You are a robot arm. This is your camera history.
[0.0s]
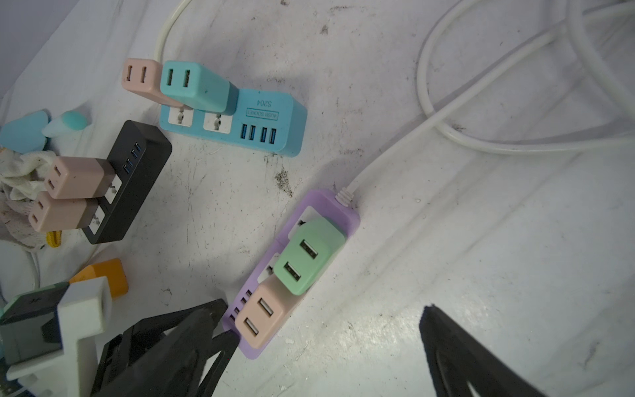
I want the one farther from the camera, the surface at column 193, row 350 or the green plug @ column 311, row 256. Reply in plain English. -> The green plug @ column 311, row 256 is deeper.
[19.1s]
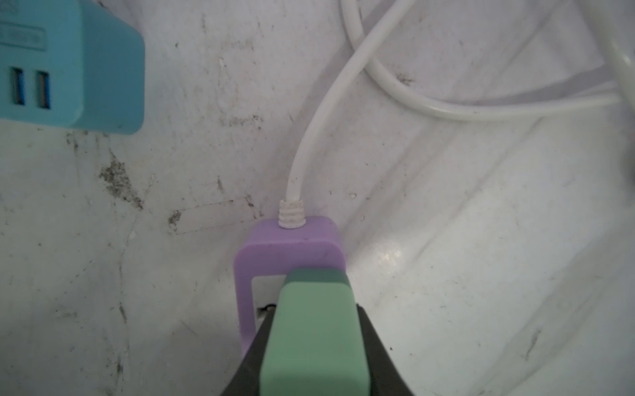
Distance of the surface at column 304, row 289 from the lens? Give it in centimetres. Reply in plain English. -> 8.2 centimetres, roughly.
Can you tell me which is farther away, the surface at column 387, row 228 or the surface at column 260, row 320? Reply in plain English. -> The surface at column 387, row 228 sits farther back.
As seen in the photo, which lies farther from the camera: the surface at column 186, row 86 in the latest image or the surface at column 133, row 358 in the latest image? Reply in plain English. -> I'd go with the surface at column 133, row 358 in the latest image.
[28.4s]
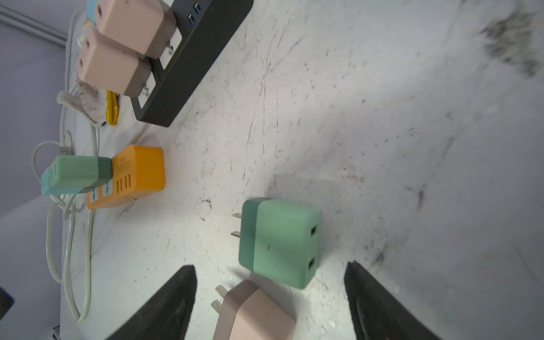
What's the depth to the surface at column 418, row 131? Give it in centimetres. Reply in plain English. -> Somewhere near 9.8 centimetres.
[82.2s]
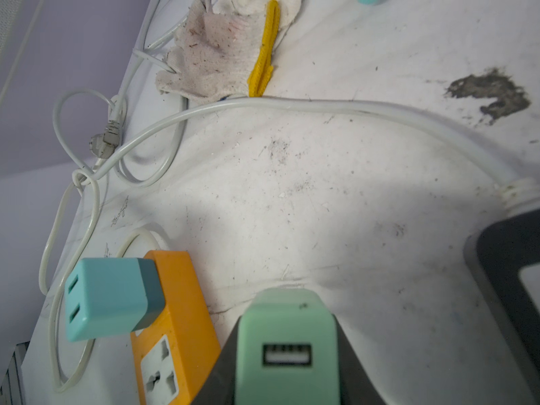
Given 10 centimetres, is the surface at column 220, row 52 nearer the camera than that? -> No.
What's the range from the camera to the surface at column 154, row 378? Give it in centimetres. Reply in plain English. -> It's about 15.7 centimetres away.
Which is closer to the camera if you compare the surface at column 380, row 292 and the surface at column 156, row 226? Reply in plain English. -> Closer: the surface at column 380, row 292
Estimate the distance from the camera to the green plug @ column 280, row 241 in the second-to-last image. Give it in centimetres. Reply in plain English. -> I'd say 10.9 centimetres.
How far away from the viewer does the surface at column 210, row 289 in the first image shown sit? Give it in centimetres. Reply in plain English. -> Close to 26.1 centimetres.
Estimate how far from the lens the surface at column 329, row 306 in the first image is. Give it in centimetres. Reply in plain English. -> Around 21.2 centimetres.
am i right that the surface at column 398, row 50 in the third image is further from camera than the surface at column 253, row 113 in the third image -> No.
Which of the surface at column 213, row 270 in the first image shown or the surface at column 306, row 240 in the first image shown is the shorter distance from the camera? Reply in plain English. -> The surface at column 306, row 240 in the first image shown is closest.
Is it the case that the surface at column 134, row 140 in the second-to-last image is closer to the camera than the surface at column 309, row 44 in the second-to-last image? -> No.
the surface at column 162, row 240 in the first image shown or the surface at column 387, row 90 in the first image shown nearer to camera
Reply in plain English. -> The surface at column 387, row 90 in the first image shown is nearer.
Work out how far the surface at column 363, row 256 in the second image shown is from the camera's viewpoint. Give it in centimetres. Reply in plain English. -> It's about 12.8 centimetres away.
